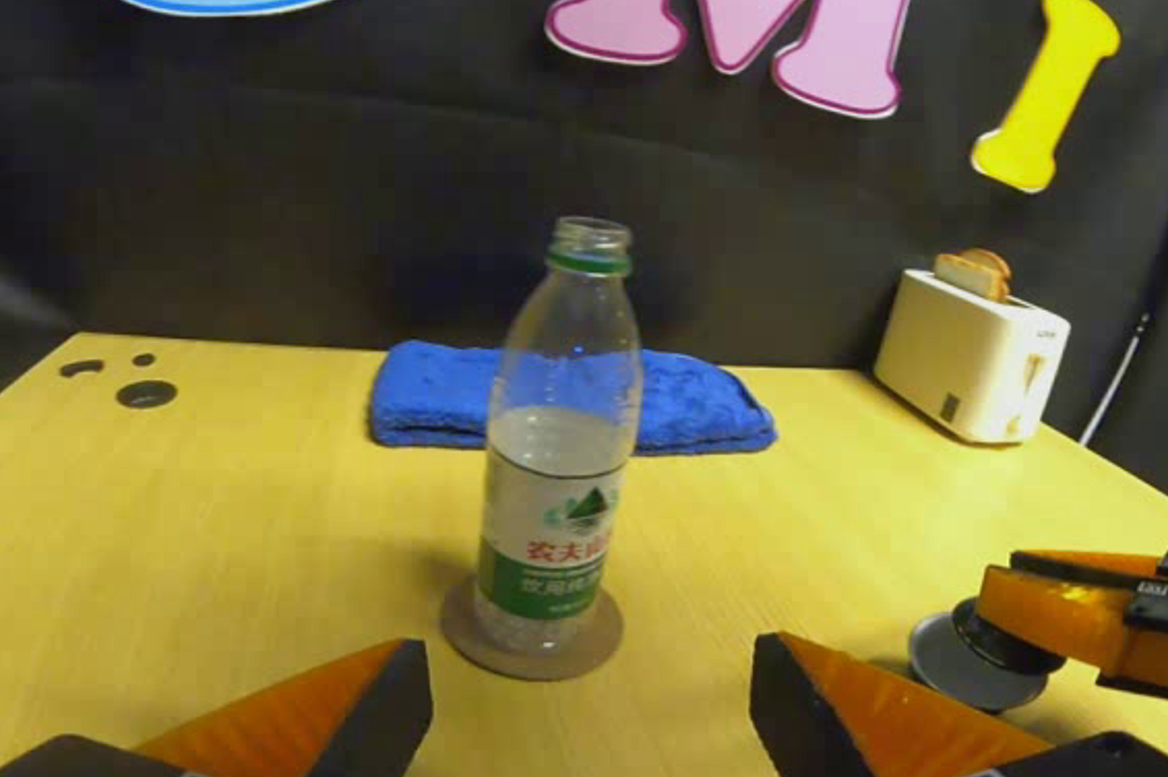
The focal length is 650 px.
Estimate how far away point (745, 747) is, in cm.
27.2
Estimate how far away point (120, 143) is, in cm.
44.2
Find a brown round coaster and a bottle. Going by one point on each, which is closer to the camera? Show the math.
Brown round coaster: at (524, 664), depth ≈ 31.2 cm
Bottle: at (561, 422), depth ≈ 26.0 cm
Comparison: 26.0 < 31.2
Closer: bottle
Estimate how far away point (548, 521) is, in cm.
27.4
